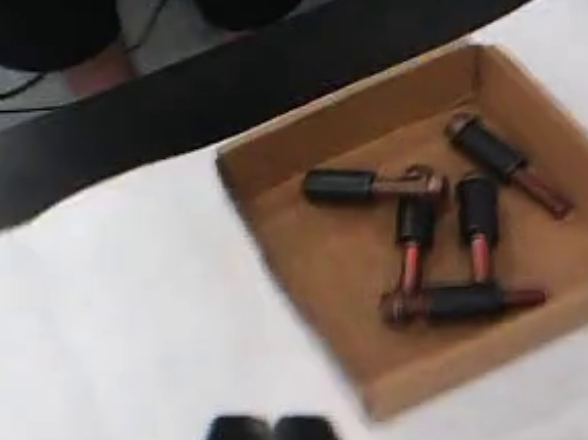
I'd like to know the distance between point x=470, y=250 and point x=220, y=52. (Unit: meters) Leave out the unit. 0.180
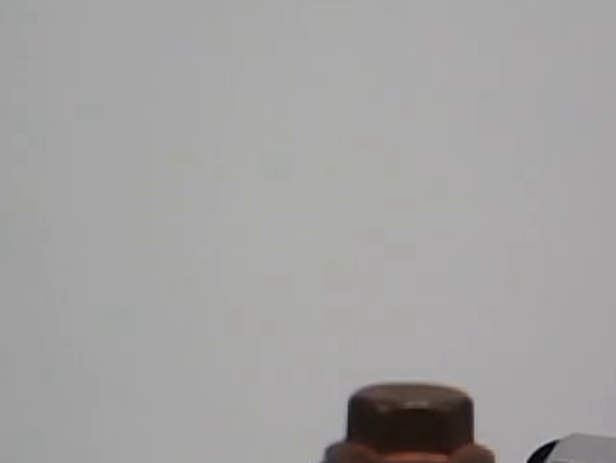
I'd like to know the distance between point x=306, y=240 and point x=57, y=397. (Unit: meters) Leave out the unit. 0.230
